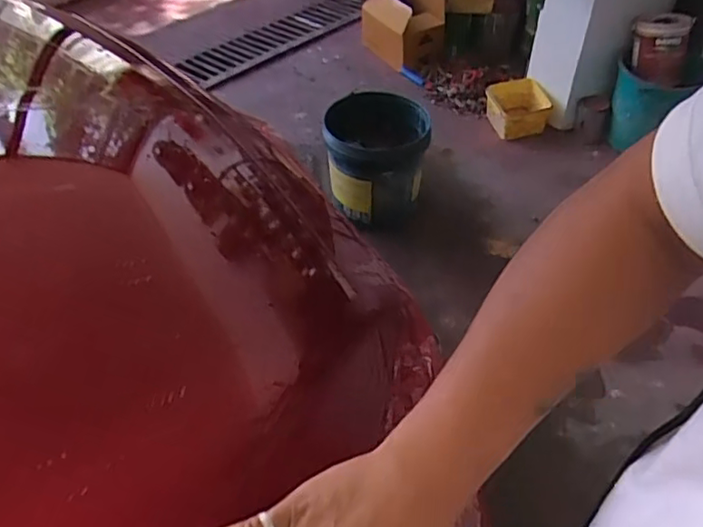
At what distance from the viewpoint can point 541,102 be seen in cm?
219.4

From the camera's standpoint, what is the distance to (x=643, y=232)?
1.085 ft

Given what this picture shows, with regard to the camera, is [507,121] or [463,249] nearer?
[463,249]

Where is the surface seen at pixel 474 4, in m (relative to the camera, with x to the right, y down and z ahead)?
(0.557, -1.167, 2.693)

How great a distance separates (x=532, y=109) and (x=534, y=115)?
25mm

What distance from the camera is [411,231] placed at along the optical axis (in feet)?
6.056

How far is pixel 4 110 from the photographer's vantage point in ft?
5.756

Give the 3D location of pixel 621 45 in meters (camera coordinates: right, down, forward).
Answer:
(1.056, -0.851, 2.307)

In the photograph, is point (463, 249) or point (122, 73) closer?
point (122, 73)

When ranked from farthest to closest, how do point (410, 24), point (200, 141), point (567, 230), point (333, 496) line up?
1. point (410, 24)
2. point (200, 141)
3. point (333, 496)
4. point (567, 230)

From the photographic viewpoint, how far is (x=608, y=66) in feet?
8.050

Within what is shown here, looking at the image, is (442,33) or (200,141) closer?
(200,141)

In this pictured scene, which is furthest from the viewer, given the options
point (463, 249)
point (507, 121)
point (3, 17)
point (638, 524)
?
point (507, 121)

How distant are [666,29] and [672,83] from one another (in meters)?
0.181

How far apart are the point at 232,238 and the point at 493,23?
2.052 meters

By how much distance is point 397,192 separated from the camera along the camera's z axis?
72.02 inches

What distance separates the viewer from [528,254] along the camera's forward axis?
0.377 meters

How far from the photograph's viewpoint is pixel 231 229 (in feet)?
3.548

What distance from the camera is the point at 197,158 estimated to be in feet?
3.514

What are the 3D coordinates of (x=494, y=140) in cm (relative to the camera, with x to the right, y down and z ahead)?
(54.0, -46.5, 226.3)

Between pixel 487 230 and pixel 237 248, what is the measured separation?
1.039 m

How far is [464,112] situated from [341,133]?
0.738 metres

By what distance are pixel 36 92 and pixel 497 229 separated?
1315mm
